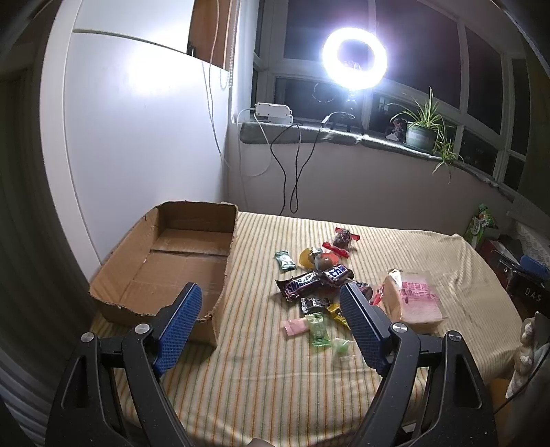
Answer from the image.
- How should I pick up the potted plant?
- Hold the pot, not the leaves.
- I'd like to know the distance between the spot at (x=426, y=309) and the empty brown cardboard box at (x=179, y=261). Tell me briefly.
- approx 0.39 m
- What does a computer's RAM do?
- Temporarily holds data in use.
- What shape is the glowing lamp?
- A ring.
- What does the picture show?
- A robot's dark grippers face a bed or table with a striped cover, holding a cardboard box and a pile of wrapped sweets and other items, with a lit lamp and a plant by the window behind.
